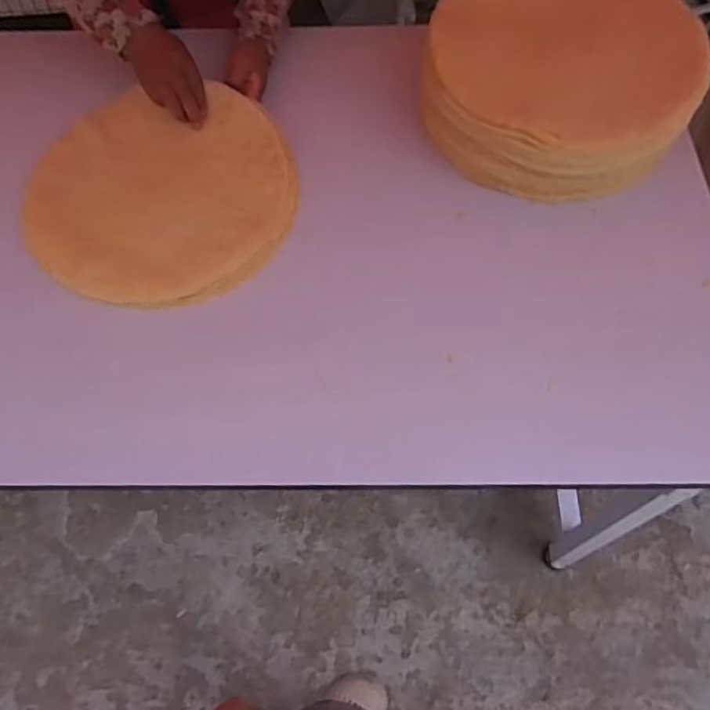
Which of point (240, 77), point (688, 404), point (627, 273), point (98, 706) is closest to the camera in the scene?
point (688, 404)

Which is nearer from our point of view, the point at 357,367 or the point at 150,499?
the point at 357,367

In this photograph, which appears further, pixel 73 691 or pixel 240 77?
pixel 73 691

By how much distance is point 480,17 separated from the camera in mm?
844

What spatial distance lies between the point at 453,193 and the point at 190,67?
418 millimetres

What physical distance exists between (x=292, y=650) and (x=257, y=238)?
34.64 inches

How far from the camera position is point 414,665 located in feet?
4.087

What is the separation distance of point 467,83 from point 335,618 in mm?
1045

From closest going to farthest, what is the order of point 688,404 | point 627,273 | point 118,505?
point 688,404 < point 627,273 < point 118,505

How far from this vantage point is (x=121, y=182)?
88.5 centimetres

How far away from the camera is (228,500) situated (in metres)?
1.408

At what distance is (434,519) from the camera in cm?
137.7

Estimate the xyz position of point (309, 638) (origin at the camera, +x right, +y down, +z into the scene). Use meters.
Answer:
(-0.095, 0.585, 1.272)

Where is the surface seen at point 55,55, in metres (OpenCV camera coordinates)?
(-0.503, -0.503, 1.033)

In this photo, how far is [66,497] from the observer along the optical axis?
1.399 metres

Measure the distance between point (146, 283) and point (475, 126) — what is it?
471mm

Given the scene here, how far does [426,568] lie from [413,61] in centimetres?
99.7

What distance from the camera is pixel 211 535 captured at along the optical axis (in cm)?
138.3

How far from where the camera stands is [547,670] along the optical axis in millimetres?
1241

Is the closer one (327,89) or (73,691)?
(327,89)

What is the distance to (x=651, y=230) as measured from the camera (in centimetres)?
82.9

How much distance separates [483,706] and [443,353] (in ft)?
2.737

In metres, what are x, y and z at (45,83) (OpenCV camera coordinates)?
(-0.512, -0.449, 1.018)
